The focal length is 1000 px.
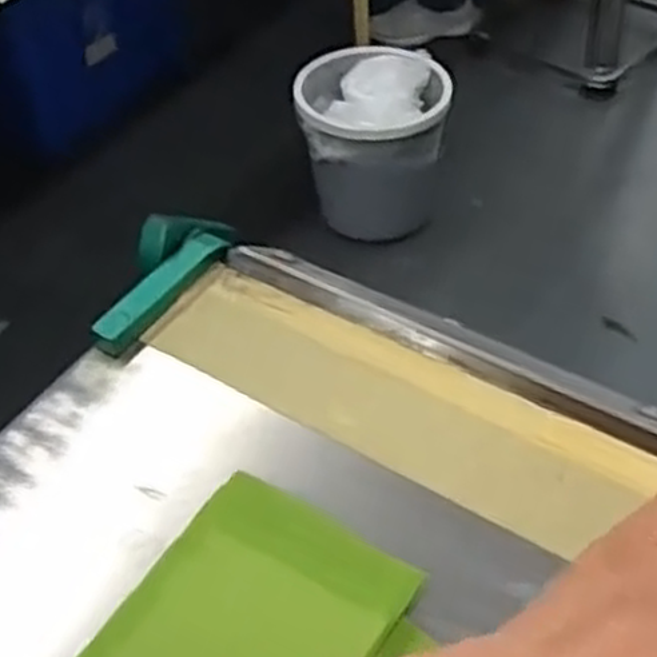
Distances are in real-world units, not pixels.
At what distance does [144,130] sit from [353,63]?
0.410 metres

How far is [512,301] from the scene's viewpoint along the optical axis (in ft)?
6.274

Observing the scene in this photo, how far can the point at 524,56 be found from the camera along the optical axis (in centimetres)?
244.8

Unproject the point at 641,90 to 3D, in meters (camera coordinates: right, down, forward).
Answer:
(0.697, -0.535, 2.239)

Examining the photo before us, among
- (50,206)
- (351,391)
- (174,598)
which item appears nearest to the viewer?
(174,598)

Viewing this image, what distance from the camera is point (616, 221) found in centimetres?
206.4

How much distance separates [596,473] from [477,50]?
2.153m

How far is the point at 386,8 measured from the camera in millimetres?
2308

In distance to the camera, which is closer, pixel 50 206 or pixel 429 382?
pixel 429 382

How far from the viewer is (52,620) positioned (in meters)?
0.434

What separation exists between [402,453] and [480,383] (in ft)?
0.143

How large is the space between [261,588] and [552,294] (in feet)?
5.484

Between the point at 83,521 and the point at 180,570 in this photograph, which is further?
the point at 83,521

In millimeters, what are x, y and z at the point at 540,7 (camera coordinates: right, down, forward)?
(525, -798, 2450)

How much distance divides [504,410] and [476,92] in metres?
1.600

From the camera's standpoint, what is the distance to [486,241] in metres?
1.846

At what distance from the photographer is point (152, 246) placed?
48.4 cm

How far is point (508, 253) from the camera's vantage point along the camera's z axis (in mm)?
1877

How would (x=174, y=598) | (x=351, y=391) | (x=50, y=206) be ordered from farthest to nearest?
(x=50, y=206) > (x=351, y=391) > (x=174, y=598)

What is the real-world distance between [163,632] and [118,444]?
111mm

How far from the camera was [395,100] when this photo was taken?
69.96 inches

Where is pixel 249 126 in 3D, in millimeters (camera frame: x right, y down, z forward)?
(-162, -414, 2003)

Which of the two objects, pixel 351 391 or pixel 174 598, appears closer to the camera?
pixel 174 598
